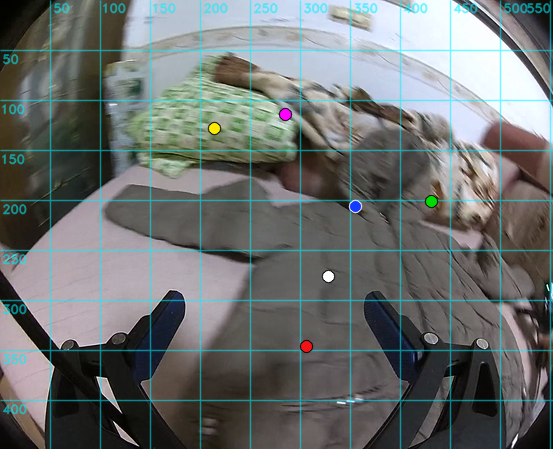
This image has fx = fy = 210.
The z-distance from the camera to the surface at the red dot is 20.7 centimeters.
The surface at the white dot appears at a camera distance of 29.9 centimeters.
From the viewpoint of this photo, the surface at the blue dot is 48.3 centimeters away.
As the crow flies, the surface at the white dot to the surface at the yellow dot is 45.4 centimeters.
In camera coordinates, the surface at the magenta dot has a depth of 49.8 centimeters.
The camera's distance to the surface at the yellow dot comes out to 49.6 centimeters.
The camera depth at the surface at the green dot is 53.1 centimeters.
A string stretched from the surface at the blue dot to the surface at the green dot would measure 29.9 centimeters.
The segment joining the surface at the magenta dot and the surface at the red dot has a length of 52.0 centimeters.
